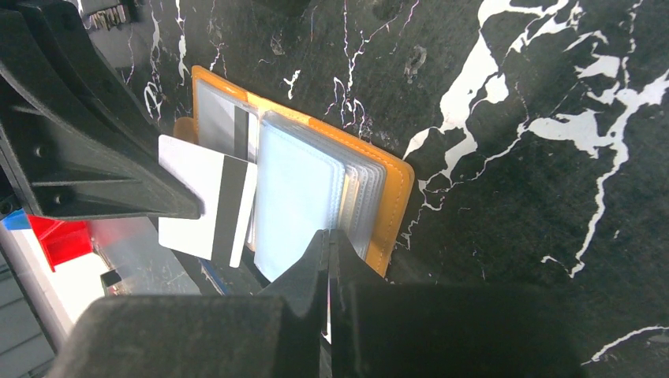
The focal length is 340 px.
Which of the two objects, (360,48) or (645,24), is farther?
(360,48)

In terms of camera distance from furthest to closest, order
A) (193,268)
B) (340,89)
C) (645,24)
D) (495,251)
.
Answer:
(193,268)
(340,89)
(495,251)
(645,24)

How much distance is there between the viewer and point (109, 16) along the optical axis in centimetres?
25.9

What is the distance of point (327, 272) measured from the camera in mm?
95

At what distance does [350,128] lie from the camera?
5.83 inches

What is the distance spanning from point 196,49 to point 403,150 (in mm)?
149

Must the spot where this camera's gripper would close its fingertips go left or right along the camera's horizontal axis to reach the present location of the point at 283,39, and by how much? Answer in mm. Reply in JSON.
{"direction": "left", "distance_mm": 21}

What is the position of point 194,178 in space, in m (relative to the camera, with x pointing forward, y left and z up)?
(0.187, 0.077, 0.008)

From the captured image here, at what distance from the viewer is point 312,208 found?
0.15 meters

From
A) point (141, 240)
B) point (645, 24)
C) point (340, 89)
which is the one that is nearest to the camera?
point (645, 24)

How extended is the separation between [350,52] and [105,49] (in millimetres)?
280

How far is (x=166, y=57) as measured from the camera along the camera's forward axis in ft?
0.77

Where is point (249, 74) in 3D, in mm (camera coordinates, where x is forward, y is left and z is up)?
(180, 45, 62)

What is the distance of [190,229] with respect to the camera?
0.678 feet

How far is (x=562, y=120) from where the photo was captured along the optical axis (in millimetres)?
96

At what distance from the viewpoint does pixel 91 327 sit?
0.102 ft

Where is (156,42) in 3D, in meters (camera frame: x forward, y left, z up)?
(0.235, 0.124, 0.104)

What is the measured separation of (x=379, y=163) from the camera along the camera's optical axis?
0.14m

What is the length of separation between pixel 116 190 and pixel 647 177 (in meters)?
0.23

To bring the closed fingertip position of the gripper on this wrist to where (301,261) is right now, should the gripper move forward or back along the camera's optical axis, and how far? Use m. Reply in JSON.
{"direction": "back", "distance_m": 0.046}

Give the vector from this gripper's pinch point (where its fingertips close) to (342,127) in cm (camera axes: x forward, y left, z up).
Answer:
(0.1, -0.5, 4.7)

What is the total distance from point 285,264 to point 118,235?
19.23 inches

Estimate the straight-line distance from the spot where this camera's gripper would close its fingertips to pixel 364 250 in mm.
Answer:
20

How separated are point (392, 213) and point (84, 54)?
17.1cm

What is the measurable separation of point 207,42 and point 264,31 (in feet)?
0.17

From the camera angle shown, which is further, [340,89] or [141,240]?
[141,240]

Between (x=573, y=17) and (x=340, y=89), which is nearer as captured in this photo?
(x=573, y=17)
